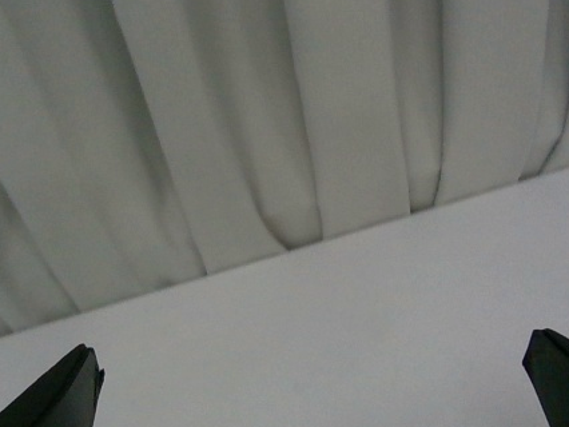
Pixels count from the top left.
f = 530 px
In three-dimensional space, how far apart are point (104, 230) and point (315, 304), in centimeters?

Close to 20.4 cm.

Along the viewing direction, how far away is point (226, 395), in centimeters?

That's 42.2 cm.

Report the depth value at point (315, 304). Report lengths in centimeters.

Its depth is about 48.4 cm.

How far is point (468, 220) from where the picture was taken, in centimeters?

53.7 cm or so.

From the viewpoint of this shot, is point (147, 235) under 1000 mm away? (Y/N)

Y

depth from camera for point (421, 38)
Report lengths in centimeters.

I'd estimate 45.0 cm.

